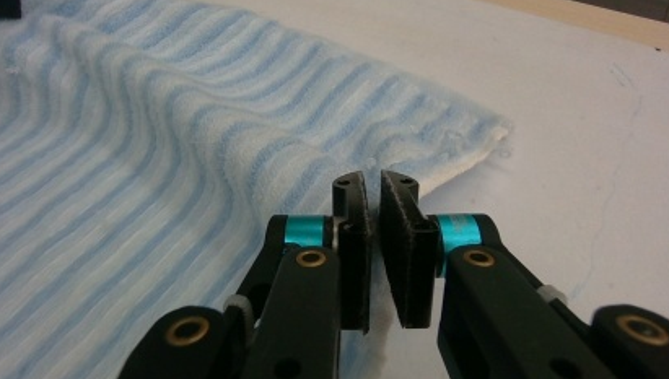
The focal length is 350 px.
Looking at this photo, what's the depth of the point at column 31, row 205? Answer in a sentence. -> The z-distance from the camera to the point at column 31, row 205 is 6.3 in.
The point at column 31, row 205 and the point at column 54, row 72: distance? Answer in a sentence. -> The point at column 54, row 72 lies at a distance from the point at column 31, row 205 of about 3.2 in.
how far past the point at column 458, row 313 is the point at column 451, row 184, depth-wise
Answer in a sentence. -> The depth of the point at column 451, row 184 exceeds that of the point at column 458, row 313 by 3.7 in.
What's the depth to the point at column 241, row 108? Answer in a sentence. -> The distance from the camera to the point at column 241, row 108 is 7.0 in.
